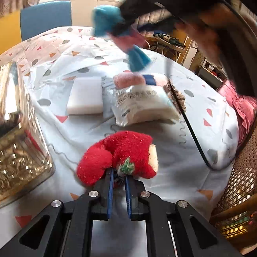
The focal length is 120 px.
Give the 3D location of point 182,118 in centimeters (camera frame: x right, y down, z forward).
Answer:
(11.0, -2.1, 23.0)

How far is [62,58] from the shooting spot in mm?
280

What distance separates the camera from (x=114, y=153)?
105mm

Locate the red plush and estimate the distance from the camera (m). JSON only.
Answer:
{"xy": [119, 154], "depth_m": 0.100}

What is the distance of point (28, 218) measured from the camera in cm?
7.4

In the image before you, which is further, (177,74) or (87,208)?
(177,74)

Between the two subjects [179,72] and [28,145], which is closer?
[28,145]

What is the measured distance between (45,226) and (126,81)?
234 millimetres

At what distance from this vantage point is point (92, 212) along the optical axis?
0.056 metres

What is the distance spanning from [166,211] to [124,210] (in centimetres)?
7.0

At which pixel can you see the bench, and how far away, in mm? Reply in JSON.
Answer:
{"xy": [159, 178], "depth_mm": 144}

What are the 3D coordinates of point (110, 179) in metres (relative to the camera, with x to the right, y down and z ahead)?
(-0.013, 0.039, 0.088)

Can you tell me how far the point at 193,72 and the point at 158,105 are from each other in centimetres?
261.4

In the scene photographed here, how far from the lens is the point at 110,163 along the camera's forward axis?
0.102 metres

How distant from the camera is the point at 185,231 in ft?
0.128

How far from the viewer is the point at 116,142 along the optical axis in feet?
0.363

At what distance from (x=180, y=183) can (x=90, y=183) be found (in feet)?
0.387

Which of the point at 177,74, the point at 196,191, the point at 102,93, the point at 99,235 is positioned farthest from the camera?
the point at 177,74

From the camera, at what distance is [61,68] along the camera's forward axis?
0.264 metres
